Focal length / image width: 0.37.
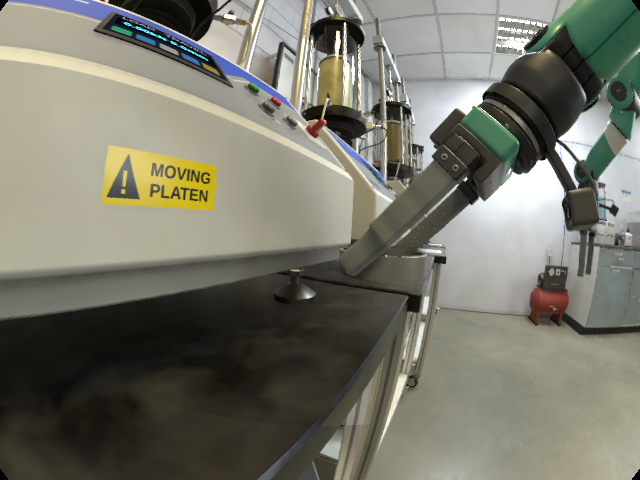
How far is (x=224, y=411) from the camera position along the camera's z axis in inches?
3.86

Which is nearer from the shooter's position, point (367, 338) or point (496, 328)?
point (367, 338)

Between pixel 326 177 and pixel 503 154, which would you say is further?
pixel 326 177

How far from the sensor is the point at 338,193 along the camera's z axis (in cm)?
29.2

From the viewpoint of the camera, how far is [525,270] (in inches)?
76.43

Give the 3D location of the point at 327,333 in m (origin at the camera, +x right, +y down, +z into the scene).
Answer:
(0.007, 0.090, 0.215)

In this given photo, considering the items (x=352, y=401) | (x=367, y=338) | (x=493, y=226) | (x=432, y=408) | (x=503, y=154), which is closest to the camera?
(x=503, y=154)

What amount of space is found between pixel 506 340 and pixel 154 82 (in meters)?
2.384

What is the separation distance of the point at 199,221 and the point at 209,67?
0.166 metres

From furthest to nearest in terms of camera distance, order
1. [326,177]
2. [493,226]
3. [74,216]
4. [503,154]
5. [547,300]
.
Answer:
[493,226]
[547,300]
[326,177]
[503,154]
[74,216]

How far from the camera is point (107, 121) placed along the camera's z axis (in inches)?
2.73

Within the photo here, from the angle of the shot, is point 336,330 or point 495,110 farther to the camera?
point 336,330

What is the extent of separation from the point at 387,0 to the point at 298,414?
2.514 meters

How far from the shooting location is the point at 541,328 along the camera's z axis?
60.12 inches

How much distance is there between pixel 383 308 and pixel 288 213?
0.589 feet

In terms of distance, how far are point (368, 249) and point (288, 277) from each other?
31.2cm

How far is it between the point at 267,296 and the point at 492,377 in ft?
5.134

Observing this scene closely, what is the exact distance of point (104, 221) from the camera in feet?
0.254

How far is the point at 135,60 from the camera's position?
0.281 ft

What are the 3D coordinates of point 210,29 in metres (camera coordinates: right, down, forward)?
(-0.528, -1.014, 0.733)

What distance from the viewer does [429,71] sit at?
2195 mm

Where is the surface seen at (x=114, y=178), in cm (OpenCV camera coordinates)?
(-9.7, -2.9, 7.9)

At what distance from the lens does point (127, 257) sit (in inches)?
3.52
